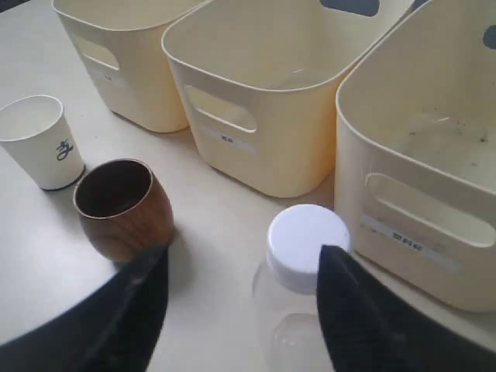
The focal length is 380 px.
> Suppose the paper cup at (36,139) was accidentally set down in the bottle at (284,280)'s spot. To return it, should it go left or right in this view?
Left
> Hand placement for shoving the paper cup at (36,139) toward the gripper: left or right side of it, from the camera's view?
Left
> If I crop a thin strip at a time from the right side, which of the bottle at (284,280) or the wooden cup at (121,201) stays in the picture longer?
The wooden cup
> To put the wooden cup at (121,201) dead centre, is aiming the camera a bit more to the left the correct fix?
Yes
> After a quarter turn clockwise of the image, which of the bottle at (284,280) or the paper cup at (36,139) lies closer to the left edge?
The bottle
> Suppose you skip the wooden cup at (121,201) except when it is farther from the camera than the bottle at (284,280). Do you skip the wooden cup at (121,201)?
No
